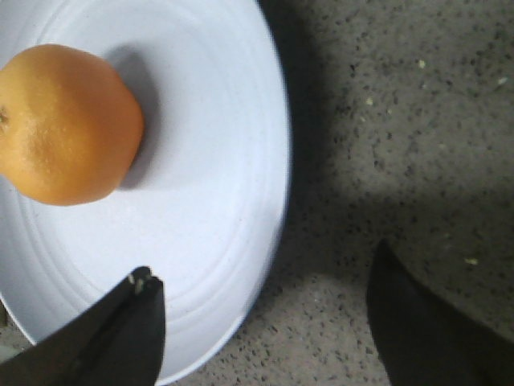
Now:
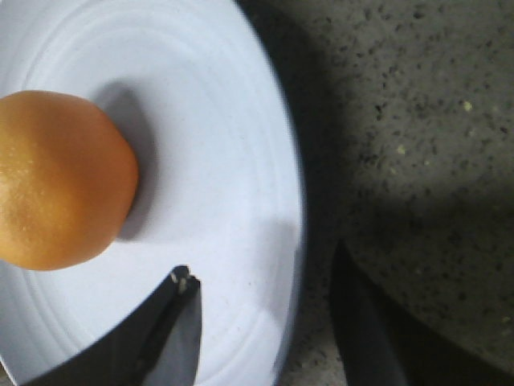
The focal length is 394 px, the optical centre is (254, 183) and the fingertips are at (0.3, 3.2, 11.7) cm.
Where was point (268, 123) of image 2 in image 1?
[262, 76]
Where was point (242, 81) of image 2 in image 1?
[240, 42]
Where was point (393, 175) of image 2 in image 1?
[363, 123]
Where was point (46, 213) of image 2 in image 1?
[66, 148]
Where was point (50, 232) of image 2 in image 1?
[69, 165]
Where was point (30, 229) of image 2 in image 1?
[51, 161]
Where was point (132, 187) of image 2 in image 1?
[139, 135]
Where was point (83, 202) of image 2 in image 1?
[98, 143]
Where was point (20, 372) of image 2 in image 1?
[22, 315]
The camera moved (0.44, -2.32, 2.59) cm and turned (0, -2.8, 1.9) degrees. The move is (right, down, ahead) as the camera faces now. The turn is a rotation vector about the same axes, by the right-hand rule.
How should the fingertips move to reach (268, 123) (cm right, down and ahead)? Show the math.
Same point in image 1: (262, 76)
Lens distortion: small
Corrected for the turn = (262, 76) rotated by (0, 2.8, -1.9) degrees = (278, 75)
Shift in y = 75 - 123 = -48 px
Pixels from centre = 75 - 183 = -108 px
Depth = (focal length * move down - pixels from centre * move ahead) / shift = (394 * (-2.32) - (-108) * 2.59) / (-48) = (-914.08 - (-279.72)) / (-48) = -634.36 / (-48) = 13.2 cm
Right of the camera = (x - centre x) * depth / focal length = (268 - 254) * 13.2 / 394 = 0.5 cm
Down from the camera = (y - centre y) * depth / focal length = (123 - 183) * 13.2 / 394 = -2.0 cm
From the fingertips = (right, down, depth) - fingertips = (0.5, -2.0, 13.2) - (0.3, 3.2, 11.7) = (0.2, -5.2, 1.5) cm
Between the fingers? no
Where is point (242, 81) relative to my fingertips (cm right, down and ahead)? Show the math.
Same point in image 1: (240, 42)
Lens distortion: small
Corrected for the turn = (240, 42) rotated by (0, 2.8, -1.9) degrees = (255, 42)
Shift in y = 42 - 81 = -39 px
Pixels from centre = 42 - 183 = -141 px
Depth = (focal length * move down - pixels from centre * move ahead) / shift = (394 * (-2.32) - (-141) * 2.59) / (-39) = (-914.08 - (-365.19)) / (-39) = -548.89 / (-39) = 14.1 cm
Right of the camera = (x - centre x) * depth / focal length = (242 - 254) * 14.1 / 394 = -0.4 cm
Down from the camera = (y - centre y) * depth / focal length = (81 - 183) * 14.1 / 394 = -3.7 cm
From the fingertips = (right, down, depth) - fingertips = (-0.4, -3.7, 14.1) - (0.3, 3.2, 11.7) = (-0.7, -6.9, 2.4) cm
Between the fingers? no
